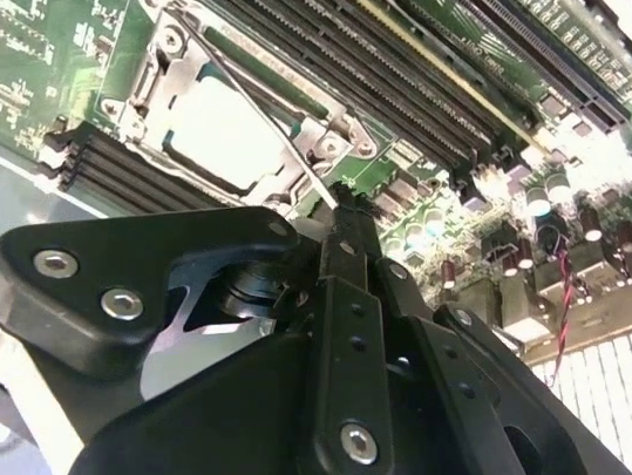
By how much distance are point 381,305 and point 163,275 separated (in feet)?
0.174

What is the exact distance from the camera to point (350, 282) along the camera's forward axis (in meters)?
0.109

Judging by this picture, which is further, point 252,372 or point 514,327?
point 514,327

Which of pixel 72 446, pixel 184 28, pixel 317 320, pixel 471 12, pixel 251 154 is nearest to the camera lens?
pixel 72 446

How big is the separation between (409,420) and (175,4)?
5.76 inches

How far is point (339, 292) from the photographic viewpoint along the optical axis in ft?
0.306

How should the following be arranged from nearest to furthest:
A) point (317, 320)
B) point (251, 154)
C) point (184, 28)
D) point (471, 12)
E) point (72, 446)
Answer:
point (72, 446) → point (317, 320) → point (471, 12) → point (184, 28) → point (251, 154)

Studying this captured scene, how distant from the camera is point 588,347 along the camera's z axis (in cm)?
19.0

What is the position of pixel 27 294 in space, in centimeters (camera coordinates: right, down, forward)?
(-4.1, 0.8, 6.5)

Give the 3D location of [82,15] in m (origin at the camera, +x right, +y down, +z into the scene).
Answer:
(-0.086, -0.081, 0.168)

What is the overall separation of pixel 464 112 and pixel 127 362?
0.135 m

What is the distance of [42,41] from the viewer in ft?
0.589

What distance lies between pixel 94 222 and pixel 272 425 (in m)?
0.047

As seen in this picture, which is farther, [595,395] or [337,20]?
[595,395]

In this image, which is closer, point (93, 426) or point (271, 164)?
point (93, 426)

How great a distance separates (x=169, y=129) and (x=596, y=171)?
0.545 feet

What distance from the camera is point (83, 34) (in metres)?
0.174

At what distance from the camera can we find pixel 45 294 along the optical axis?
6.6 centimetres

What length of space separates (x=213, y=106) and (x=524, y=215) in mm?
133

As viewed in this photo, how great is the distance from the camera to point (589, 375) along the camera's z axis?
0.184m

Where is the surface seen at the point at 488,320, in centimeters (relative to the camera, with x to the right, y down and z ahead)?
(7.7, 3.7, 20.8)

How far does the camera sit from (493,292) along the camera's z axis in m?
0.222

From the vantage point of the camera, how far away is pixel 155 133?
0.634 ft
